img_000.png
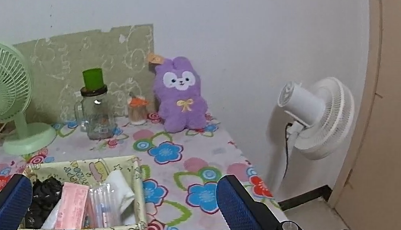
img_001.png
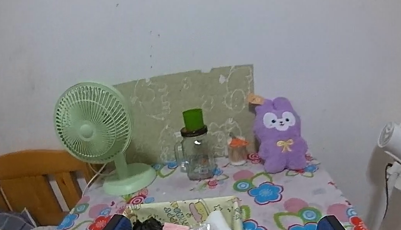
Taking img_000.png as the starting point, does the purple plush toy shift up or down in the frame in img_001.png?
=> down
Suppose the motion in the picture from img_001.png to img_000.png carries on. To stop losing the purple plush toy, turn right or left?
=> left
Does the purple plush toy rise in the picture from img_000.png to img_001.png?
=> no
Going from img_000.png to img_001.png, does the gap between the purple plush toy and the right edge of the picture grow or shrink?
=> shrink
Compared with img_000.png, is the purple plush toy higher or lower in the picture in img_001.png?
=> lower
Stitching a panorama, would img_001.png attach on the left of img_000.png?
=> yes
